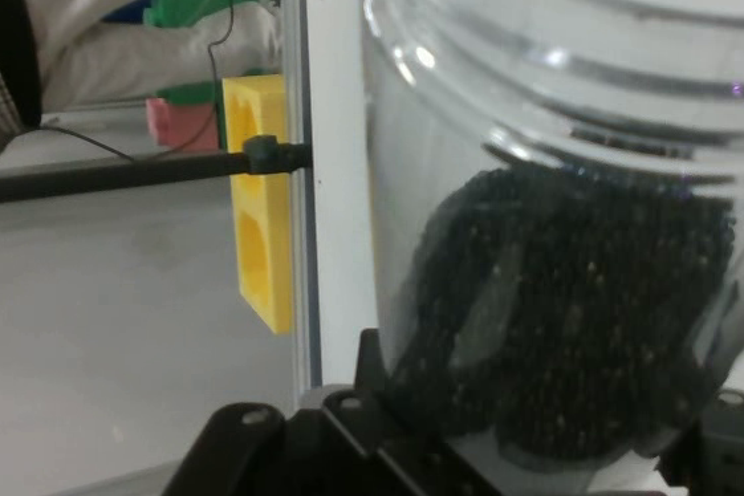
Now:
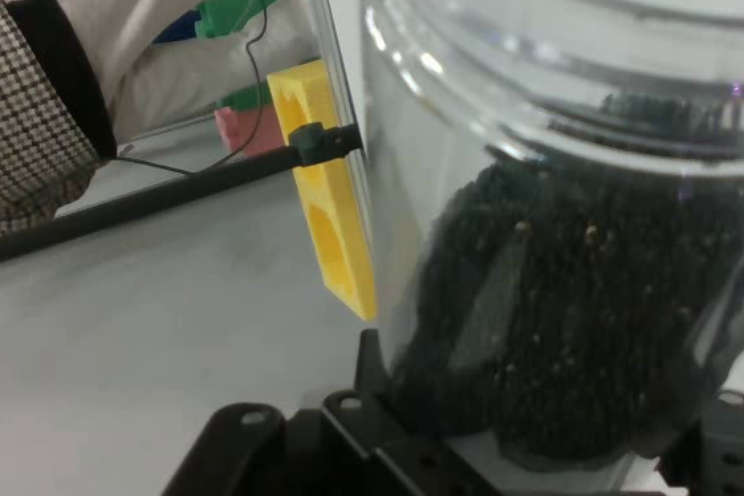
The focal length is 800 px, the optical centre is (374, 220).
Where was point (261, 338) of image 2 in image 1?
[161, 336]
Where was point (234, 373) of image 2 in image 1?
[127, 366]
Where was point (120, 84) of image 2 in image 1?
[59, 54]
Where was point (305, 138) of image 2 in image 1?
[259, 148]
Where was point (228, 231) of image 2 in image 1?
[142, 223]
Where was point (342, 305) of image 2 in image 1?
[249, 316]
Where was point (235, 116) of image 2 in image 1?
[168, 109]
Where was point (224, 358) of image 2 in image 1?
[119, 350]
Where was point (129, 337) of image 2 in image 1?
[21, 312]
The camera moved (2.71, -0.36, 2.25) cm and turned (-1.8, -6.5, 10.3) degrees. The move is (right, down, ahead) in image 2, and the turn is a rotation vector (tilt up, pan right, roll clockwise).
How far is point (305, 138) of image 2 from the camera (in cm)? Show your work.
In image 1: (259, 148)
Lens distortion: small
Without the rotation = (259, 148) rotated by (1.8, 6.5, -10.3) degrees = (337, 137)
Disparity in x = 337 − 305 = 32 px
Pixels from centre = 337 − 374 = -37 px
Depth = (focal length × move right − pixels from centre × move ahead) / disparity = (800 × 2.71 − (-37) × 2.25) / 32 = (2168 − (-83.25)) / 32 = 2251.25 / 32 = 70.4 cm
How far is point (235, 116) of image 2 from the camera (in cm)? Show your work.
In image 1: (168, 109)
Lens distortion: small
Without the rotation = (168, 109) rotated by (1.8, 6.5, -10.3) degrees = (243, 116)
Disparity in x = 243 − 235 = 8 px, too small to triangulate
Estimated depth ≈ 231.3 cm
